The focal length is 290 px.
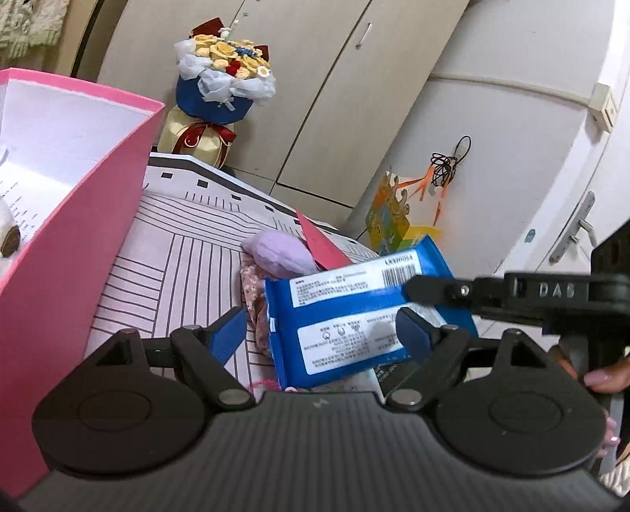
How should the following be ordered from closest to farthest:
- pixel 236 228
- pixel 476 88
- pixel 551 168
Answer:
1. pixel 236 228
2. pixel 551 168
3. pixel 476 88

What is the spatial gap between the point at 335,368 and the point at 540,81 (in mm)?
842

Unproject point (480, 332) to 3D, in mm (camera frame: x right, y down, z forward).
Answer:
(430, 235, 672)

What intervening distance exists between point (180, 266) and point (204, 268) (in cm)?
2.3

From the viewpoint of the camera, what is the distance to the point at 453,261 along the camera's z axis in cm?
69.1

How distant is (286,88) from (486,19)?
2.709 feet

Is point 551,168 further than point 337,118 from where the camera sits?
No

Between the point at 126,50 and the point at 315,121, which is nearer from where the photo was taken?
the point at 126,50

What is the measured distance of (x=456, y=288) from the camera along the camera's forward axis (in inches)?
5.99

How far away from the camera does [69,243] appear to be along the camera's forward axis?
82mm

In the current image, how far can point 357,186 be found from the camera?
111.0cm

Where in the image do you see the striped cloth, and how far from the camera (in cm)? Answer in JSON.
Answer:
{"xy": [189, 252], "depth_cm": 25.6}

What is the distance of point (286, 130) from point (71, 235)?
0.901 m

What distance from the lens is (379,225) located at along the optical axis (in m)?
0.838

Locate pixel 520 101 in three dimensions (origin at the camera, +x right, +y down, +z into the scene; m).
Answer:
(0.542, -0.381, 0.581)

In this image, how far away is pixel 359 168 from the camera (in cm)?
106.8

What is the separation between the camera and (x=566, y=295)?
0.338 ft

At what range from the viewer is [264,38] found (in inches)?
27.84
